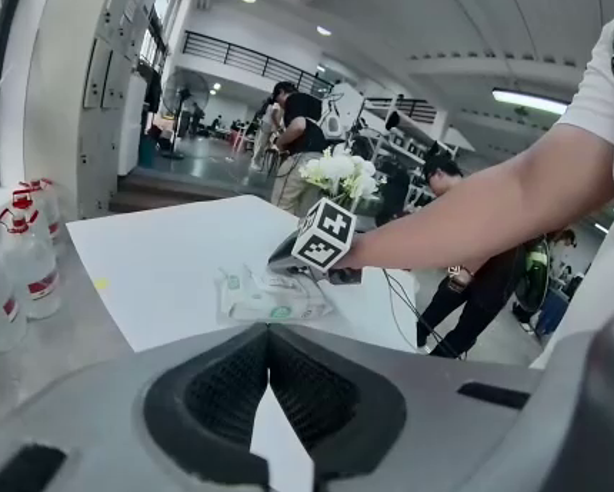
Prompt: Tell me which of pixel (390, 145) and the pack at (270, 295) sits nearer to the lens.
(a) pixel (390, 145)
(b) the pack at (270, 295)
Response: b

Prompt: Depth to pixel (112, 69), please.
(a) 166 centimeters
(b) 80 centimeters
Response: b

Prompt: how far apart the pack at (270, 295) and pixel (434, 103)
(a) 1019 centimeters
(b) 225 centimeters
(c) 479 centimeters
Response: c

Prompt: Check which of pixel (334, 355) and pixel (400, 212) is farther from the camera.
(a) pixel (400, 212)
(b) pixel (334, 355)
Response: a

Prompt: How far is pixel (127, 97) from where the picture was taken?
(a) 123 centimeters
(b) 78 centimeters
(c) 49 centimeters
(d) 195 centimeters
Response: a

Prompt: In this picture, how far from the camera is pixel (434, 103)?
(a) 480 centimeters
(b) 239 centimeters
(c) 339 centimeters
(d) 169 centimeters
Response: c

